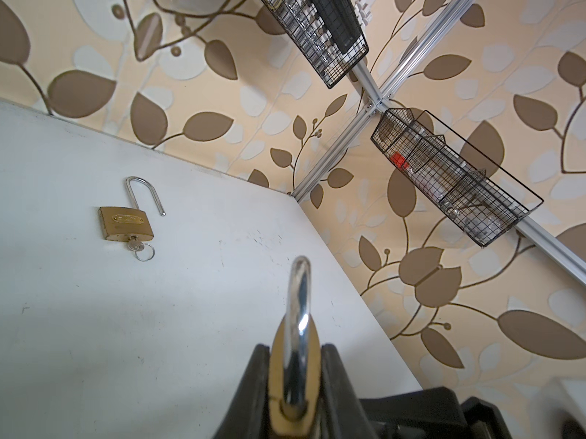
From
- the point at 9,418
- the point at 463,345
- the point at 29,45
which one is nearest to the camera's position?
the point at 9,418

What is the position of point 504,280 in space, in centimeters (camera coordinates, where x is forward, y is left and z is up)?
(57.1, -49.8, -13.4)

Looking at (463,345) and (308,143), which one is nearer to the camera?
(463,345)

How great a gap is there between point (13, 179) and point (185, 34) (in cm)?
32.5

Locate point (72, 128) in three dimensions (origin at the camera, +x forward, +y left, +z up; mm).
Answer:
(397, 354, 136)

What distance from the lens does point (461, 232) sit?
2.072 feet

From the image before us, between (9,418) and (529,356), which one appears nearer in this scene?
(9,418)

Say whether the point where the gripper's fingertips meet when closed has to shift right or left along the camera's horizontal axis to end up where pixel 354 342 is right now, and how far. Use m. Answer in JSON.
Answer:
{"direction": "right", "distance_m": 0.131}

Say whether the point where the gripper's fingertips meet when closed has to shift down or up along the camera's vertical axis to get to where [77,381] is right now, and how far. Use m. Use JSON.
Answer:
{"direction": "down", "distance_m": 0.078}

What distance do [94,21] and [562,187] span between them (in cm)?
91.9

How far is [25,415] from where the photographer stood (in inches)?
7.07

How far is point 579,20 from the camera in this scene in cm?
54.6

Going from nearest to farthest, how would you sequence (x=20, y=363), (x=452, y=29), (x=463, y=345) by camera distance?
(x=20, y=363)
(x=463, y=345)
(x=452, y=29)

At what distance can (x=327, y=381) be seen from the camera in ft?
0.237

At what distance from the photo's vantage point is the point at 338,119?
78.3cm

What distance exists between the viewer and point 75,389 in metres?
0.205

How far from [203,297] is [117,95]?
0.373 metres

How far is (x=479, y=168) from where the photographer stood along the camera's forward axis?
613mm

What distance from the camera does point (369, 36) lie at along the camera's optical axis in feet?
2.040

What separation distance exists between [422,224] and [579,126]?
36.6 centimetres

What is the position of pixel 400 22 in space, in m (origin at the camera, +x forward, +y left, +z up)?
(0.639, -0.282, 0.484)

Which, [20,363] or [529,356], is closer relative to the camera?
[20,363]

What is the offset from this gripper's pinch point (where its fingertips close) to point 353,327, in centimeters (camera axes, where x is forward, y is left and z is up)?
(46.1, -13.7, -18.0)

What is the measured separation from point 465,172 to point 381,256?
0.303 m

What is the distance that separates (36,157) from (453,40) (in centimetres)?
96.7

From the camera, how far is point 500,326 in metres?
0.565

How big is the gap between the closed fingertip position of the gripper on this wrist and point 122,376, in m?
0.227
